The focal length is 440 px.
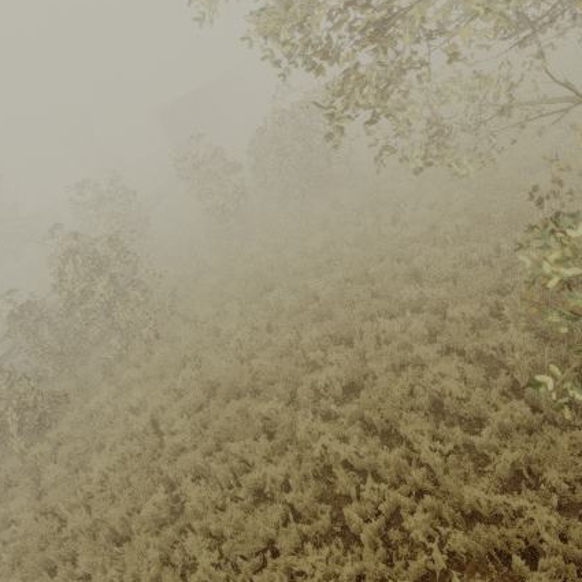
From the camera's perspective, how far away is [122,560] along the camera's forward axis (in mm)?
6951

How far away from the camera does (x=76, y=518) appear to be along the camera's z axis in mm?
7690

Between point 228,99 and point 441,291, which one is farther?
point 228,99

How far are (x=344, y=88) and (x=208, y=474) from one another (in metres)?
7.25

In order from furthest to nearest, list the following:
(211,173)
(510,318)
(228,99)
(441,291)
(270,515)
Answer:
1. (228,99)
2. (211,173)
3. (441,291)
4. (510,318)
5. (270,515)

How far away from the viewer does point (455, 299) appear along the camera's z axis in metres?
9.48

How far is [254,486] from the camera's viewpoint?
24.6 ft

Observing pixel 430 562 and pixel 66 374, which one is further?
pixel 66 374

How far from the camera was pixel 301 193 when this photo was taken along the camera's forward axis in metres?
19.7

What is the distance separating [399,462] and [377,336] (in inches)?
135

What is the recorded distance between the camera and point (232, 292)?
44.6ft

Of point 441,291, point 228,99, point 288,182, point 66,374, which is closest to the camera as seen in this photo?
point 441,291

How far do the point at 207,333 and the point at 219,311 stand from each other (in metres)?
1.21

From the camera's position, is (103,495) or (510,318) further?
(103,495)

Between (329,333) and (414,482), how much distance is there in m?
4.23

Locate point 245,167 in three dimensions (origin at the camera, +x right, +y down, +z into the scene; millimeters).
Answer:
(-3172, -8367, 29817)

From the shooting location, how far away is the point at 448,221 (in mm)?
12308

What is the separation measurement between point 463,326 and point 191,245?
13759 millimetres

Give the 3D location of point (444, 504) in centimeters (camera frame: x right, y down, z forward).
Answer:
(214, 302, 632)

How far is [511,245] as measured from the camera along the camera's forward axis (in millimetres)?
10652

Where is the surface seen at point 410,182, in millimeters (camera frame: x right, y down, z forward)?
(4314, -3972, 16641)

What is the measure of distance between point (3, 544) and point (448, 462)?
8.80m

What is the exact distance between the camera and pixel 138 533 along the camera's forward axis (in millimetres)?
7483
